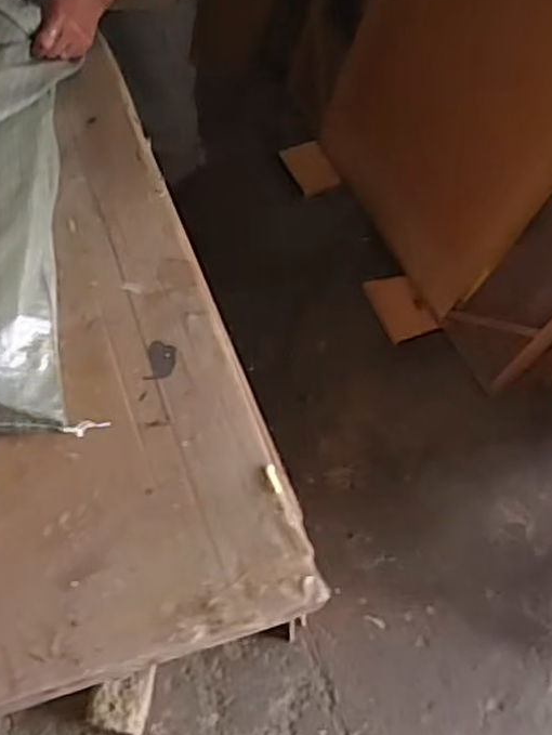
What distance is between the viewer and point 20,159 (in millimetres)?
865

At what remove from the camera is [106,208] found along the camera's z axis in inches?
36.75

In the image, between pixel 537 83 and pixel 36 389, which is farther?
pixel 537 83

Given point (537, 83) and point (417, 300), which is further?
point (417, 300)

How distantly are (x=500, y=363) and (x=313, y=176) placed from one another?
2.170 feet

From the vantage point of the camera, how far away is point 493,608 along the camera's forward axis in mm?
1540

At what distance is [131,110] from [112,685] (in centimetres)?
92.5

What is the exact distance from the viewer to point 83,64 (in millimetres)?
1061

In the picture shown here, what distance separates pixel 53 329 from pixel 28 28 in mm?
445

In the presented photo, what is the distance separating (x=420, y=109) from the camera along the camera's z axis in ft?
5.627

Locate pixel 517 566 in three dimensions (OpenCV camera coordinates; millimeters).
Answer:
(463, 392, 1585)

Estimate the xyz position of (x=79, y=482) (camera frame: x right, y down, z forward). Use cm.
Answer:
(-19.7, 11.4, 75.6)

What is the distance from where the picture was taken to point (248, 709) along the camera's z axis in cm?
138.5

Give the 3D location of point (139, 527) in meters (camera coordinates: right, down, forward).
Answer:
(-0.135, 0.155, 0.743)

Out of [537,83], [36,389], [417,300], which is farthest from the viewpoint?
[417,300]

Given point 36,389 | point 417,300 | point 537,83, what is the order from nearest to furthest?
1. point 36,389
2. point 537,83
3. point 417,300

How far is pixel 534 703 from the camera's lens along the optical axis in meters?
1.467

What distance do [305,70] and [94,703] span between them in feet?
4.863

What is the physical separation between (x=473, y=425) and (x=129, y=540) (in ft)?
3.669

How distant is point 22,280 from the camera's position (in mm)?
798

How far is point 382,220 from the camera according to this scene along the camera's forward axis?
6.159 ft

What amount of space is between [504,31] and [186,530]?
119.5cm
